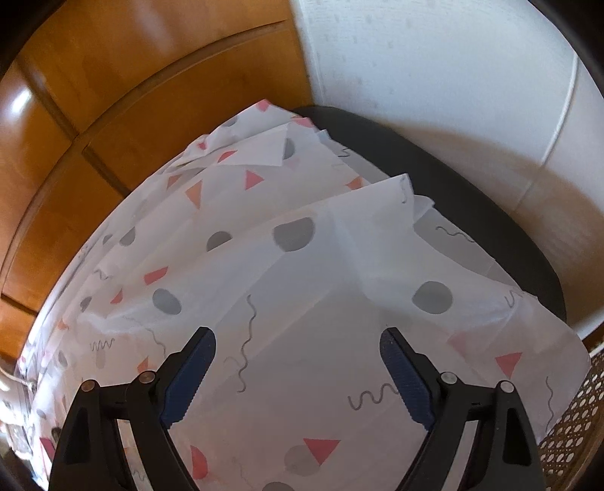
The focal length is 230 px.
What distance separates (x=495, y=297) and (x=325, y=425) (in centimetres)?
16.3

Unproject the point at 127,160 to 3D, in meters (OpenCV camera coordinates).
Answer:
(-0.264, -0.161, 0.265)

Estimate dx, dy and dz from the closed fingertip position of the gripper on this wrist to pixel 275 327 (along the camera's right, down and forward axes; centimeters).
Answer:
(-1.9, 1.6, 5.7)

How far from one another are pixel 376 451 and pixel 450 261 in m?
0.175

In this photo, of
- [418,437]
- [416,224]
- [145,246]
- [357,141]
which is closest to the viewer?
[418,437]

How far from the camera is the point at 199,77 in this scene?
24.2 centimetres

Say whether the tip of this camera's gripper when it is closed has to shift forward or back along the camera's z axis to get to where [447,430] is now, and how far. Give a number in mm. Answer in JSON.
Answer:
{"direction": "back", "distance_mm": 87}

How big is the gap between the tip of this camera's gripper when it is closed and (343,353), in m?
0.062

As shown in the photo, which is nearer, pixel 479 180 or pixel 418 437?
pixel 418 437

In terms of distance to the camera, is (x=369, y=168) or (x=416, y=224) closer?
(x=416, y=224)

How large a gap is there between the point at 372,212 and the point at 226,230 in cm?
15.8

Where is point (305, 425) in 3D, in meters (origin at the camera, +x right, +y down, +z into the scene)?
(0.007, 0.125, 0.149)

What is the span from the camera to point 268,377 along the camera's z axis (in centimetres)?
17.1

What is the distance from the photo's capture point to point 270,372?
0.565ft

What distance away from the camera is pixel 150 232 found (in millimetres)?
243

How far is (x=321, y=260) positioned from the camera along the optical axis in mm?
172

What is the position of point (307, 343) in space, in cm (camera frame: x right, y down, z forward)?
(0.9, 6.3, 17.7)

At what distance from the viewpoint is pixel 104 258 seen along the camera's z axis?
0.231 metres

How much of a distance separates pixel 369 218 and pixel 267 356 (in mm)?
133

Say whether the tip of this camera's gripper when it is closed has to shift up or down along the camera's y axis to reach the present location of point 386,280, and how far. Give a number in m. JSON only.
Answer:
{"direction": "up", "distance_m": 0.025}

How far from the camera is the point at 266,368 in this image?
0.174 metres

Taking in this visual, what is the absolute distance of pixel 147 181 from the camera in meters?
0.303

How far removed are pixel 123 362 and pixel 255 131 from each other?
333 millimetres

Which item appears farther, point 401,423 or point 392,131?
point 392,131

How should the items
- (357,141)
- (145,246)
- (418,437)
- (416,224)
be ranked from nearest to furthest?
(418,437), (416,224), (145,246), (357,141)

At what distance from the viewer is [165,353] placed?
198mm

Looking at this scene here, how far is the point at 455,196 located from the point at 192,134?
1.270 feet
